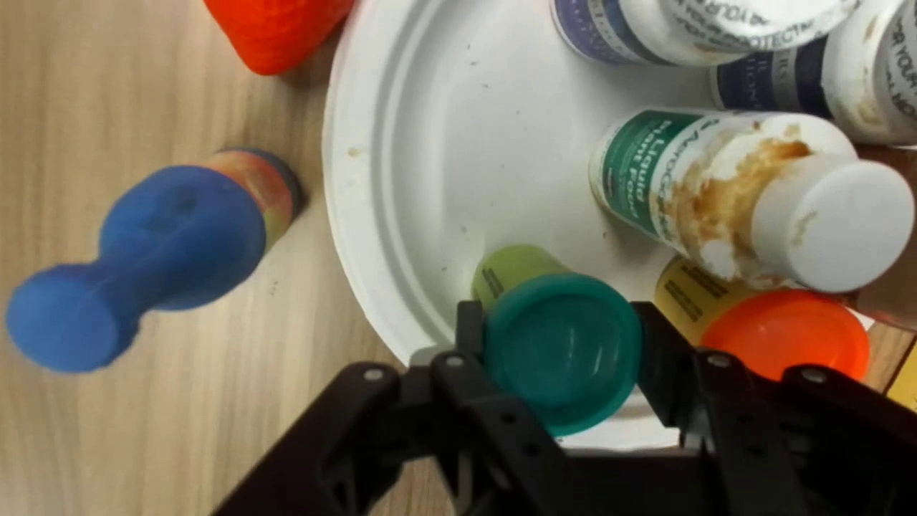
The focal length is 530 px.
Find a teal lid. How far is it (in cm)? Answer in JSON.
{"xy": [562, 351], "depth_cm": 15.3}
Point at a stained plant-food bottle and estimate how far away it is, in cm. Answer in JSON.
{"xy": [716, 187], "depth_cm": 11.7}
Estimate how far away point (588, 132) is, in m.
0.186
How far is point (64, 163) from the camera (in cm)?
17.5
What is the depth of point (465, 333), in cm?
14.1
